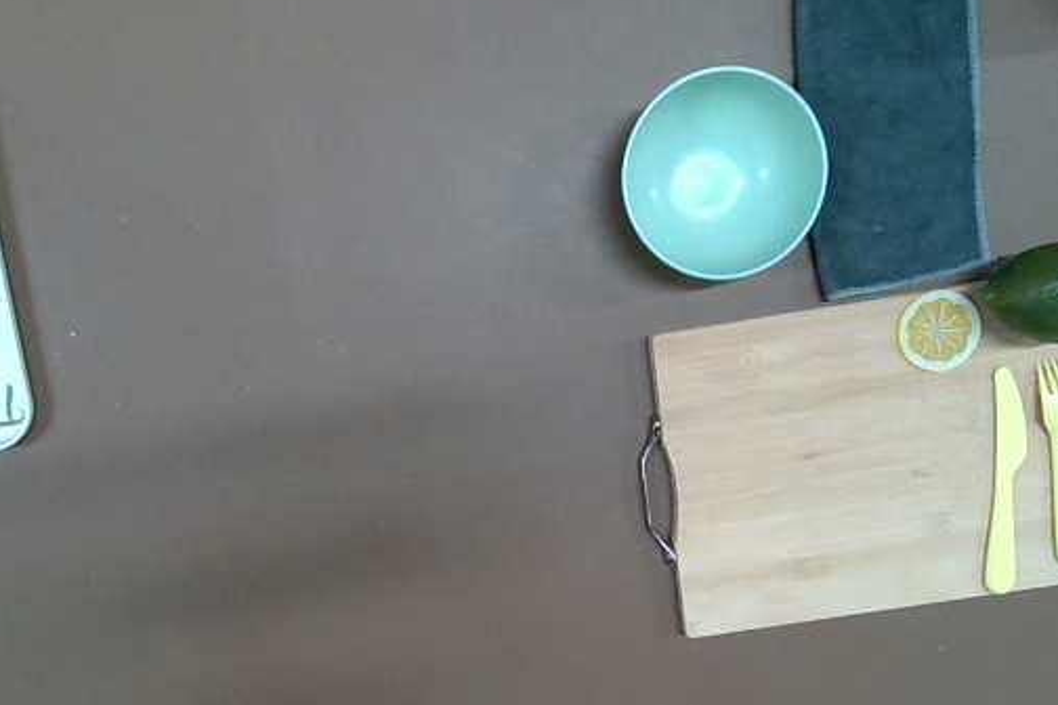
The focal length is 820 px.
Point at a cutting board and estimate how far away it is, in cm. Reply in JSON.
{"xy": [830, 462], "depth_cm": 59.9}
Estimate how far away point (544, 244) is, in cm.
58.3
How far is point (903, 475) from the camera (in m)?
0.60
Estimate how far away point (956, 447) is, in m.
0.60
